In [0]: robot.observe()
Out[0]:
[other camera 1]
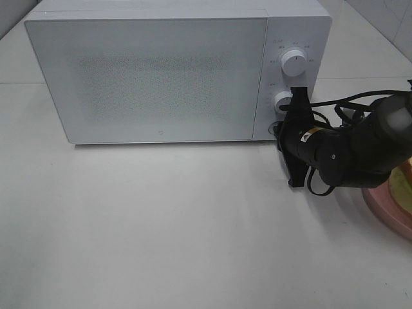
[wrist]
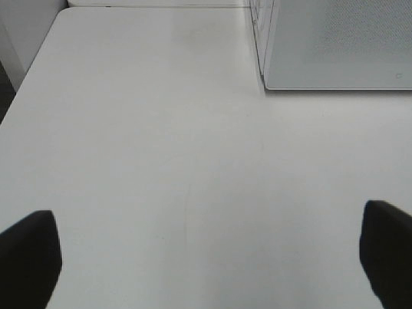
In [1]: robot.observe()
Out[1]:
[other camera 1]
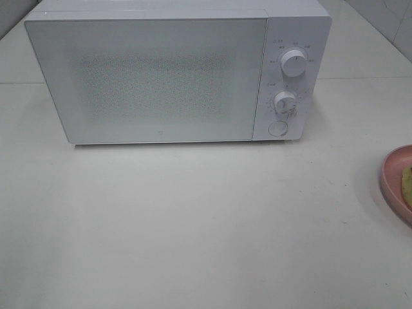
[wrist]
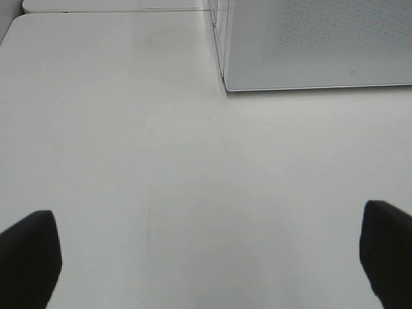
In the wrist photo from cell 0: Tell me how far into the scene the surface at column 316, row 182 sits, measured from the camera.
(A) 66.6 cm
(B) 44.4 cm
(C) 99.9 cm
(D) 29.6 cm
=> B
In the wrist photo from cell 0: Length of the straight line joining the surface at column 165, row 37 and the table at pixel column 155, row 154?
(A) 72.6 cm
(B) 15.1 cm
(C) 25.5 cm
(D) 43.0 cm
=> C
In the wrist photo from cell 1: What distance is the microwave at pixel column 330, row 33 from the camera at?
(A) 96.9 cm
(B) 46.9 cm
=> B
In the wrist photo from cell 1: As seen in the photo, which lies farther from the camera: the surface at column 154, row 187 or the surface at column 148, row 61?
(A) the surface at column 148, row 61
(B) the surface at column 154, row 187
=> A
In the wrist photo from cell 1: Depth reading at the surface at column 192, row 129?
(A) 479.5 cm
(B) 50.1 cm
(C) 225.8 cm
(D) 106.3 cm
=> B
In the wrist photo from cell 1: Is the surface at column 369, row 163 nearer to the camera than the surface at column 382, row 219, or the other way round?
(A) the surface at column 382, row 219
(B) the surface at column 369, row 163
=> A
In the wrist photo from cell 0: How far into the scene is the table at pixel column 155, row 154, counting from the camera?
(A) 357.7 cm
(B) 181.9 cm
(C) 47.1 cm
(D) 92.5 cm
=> C
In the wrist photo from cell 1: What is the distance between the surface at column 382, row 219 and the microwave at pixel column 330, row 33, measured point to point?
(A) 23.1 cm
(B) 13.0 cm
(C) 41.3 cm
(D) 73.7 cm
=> C
